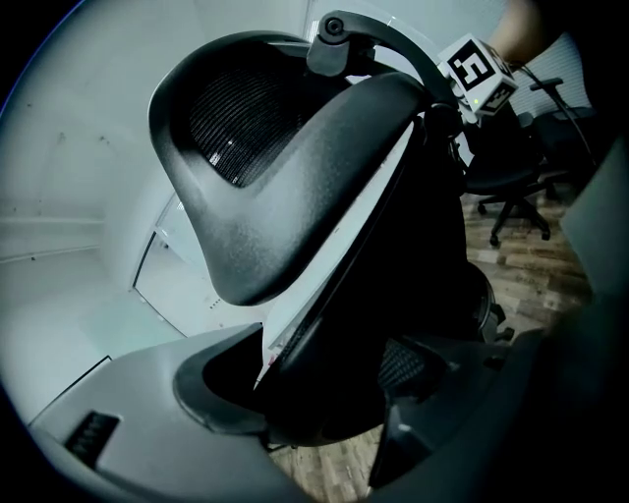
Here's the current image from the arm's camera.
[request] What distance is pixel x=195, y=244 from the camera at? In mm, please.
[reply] Roughly 1347 mm.
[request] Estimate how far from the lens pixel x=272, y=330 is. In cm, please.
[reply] It's 100.4 cm away.
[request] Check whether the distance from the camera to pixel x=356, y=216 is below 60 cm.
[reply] No
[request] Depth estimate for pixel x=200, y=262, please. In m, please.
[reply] Maybe 1.371 m.
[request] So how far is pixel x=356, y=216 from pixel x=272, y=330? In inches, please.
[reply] approx 44.2 in
